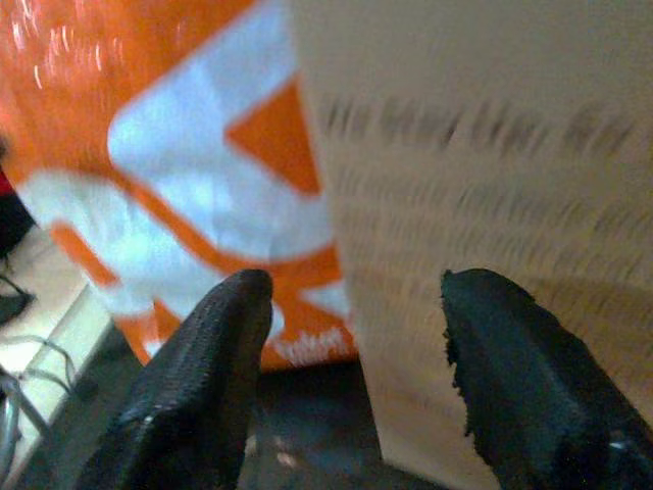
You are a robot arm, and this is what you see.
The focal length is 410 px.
Operator: In three-dimensional space, how far apart are the surface at [494, 129] and the surface at [617, 411]? Roughly is fine.
Robot: Somewhere around 2 in.
Operator: In three-dimensional space, how far apart are the surface at [538, 233] and the surface at [181, 101]? Roughly is fine.
Robot: Somewhere around 6 in.
Operator: In three-dimensional space, how far apart are the surface at [273, 89] and the surface at [511, 401]? Roughly is fine.
Robot: Somewhere around 6 in.
Operator: How far does the surface at [273, 89] lie from the point of view of this shot? Roughly is fine.
Robot: 7 in or so.
Operator: What distance is the surface at [511, 401] from the camera at? Roughly is fine.
Robot: The camera is 3 in from the surface at [511, 401].
